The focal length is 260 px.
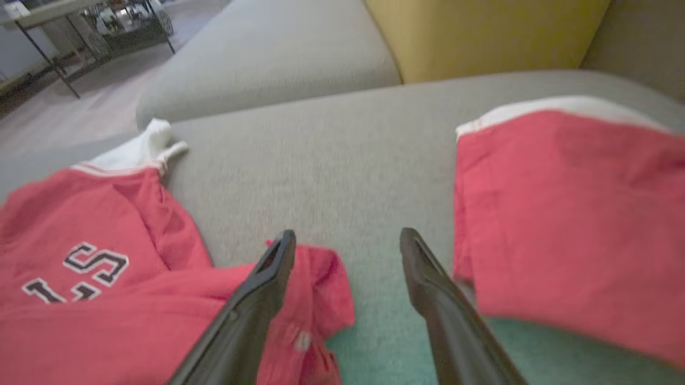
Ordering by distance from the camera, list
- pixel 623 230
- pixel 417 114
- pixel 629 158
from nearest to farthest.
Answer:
pixel 623 230, pixel 629 158, pixel 417 114

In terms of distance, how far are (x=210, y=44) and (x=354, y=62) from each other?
1.230ft

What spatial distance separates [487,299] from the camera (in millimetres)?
128

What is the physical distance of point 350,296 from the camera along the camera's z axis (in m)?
0.144

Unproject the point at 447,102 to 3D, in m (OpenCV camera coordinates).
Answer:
(0.113, -0.097, 0.288)

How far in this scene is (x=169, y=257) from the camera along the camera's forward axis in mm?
175

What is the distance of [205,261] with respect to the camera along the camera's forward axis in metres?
0.174

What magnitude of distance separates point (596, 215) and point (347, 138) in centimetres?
18.7

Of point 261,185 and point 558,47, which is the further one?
point 558,47

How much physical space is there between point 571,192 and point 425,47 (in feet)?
1.204

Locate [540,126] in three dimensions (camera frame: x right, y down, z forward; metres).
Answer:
(0.124, -0.041, 0.166)

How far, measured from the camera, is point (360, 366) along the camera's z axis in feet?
0.437

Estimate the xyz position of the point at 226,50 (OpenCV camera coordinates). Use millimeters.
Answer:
(-253, -307, 570)

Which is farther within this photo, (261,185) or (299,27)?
(299,27)

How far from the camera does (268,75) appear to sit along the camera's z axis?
489 millimetres

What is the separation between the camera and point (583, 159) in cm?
14.8

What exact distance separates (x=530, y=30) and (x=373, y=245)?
42.1cm

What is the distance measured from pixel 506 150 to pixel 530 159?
0.016 m

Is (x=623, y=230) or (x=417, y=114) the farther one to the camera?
(x=417, y=114)

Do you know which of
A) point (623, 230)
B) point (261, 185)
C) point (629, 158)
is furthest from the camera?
point (261, 185)

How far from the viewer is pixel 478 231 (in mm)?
150

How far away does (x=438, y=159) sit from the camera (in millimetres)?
224

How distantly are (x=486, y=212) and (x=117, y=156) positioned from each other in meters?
0.331
